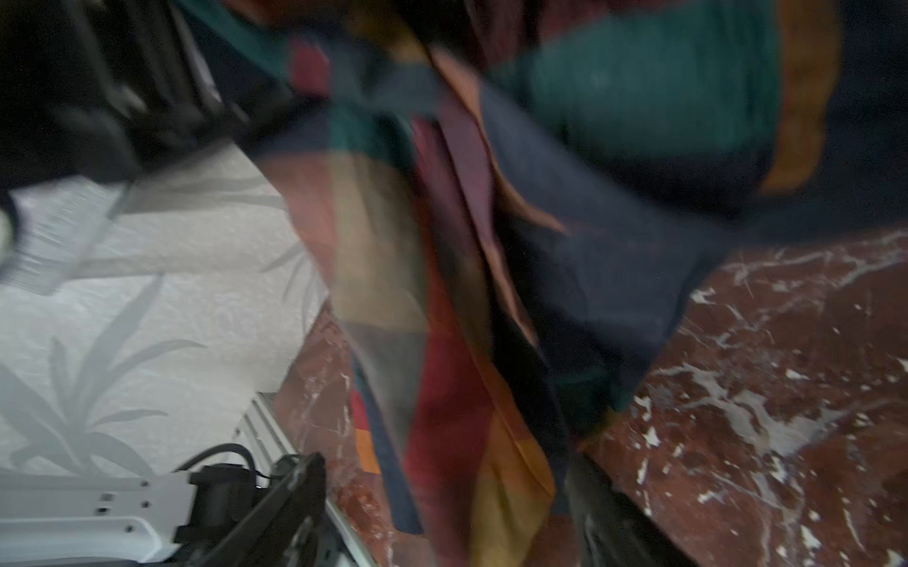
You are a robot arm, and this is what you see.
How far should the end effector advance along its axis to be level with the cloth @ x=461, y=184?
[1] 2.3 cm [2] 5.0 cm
2
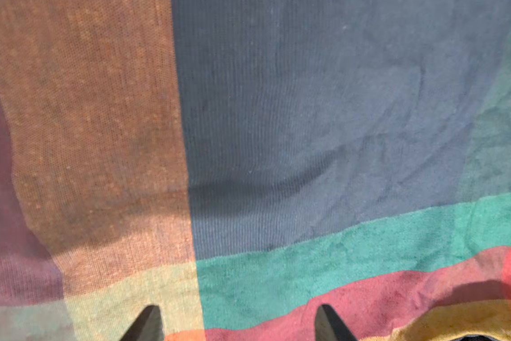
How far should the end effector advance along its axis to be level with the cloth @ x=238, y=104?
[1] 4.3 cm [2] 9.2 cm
1
